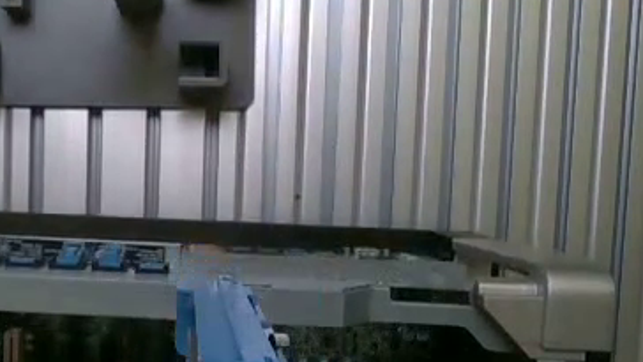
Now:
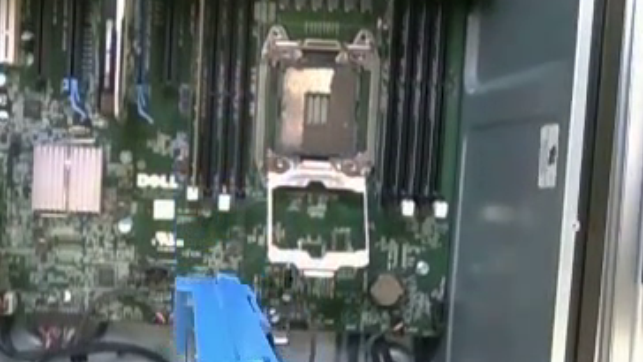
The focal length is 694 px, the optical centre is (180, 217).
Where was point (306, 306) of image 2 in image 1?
out of view
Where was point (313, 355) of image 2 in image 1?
out of view
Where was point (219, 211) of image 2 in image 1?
out of view
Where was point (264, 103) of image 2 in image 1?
out of view
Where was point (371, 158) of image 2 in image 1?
out of view
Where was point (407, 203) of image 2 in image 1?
out of view
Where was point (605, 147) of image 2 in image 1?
out of view
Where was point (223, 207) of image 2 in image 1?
out of view
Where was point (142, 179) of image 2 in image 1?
out of view
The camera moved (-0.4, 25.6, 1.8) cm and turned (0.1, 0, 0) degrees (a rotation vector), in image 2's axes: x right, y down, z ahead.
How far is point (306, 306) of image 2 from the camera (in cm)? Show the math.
Same point in image 1: out of view, so can't triangulate
Depth by eye ~ 45.4 cm
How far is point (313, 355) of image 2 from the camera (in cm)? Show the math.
Same point in image 1: out of view, so can't triangulate
Depth by eye ~ 46.9 cm
